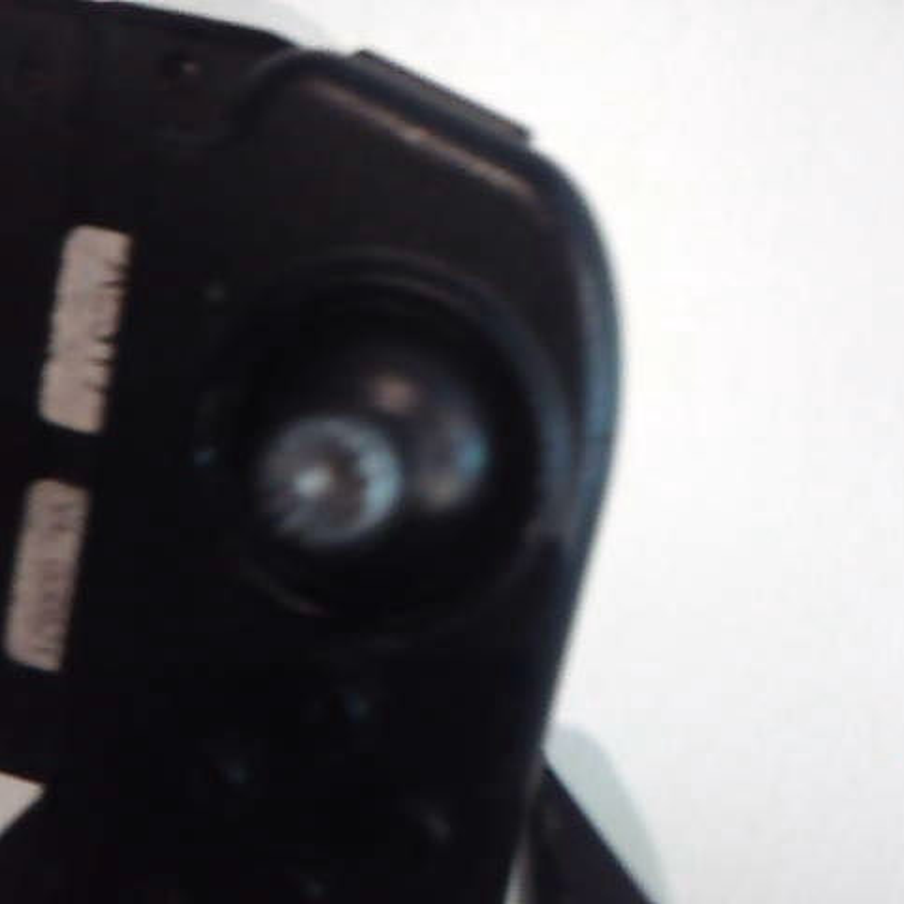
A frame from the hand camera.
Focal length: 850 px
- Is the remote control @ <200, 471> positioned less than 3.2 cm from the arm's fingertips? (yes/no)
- no
